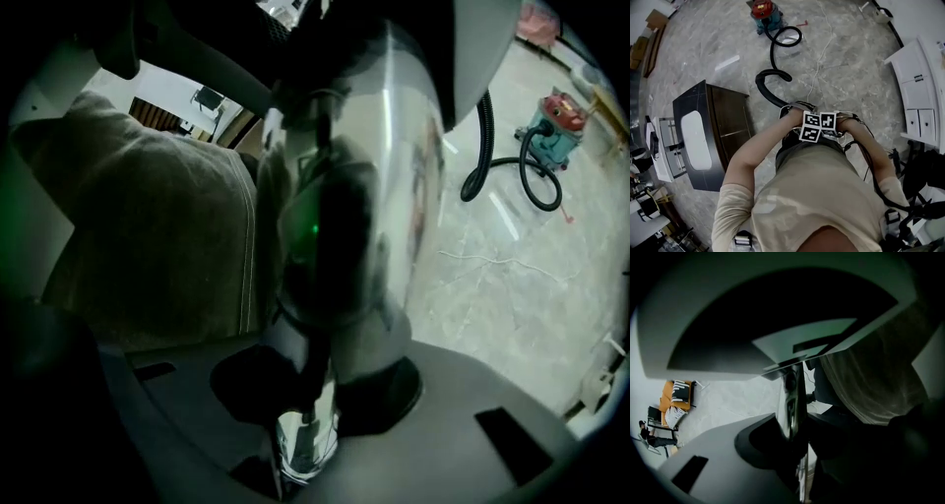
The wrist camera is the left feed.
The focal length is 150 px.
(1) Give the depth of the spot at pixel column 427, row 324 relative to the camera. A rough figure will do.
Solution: about 64 cm
